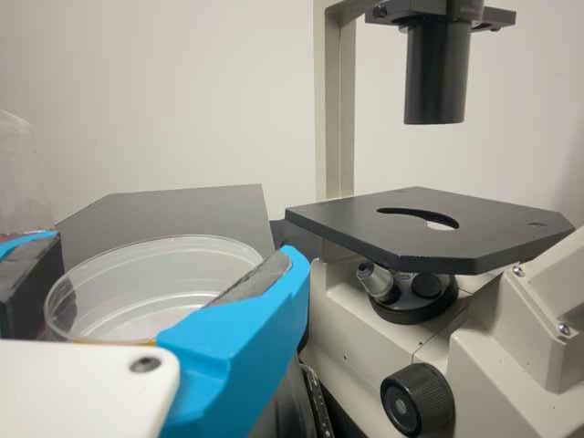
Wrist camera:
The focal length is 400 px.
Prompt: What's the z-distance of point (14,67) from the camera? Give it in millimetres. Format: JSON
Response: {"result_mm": 1013}

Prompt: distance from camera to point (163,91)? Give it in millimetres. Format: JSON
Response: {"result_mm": 1050}

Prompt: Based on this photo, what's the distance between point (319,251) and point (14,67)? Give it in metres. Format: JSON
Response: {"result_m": 1.021}

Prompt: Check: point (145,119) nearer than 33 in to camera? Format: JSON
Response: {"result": false}

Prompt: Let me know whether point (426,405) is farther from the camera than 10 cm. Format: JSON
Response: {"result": true}

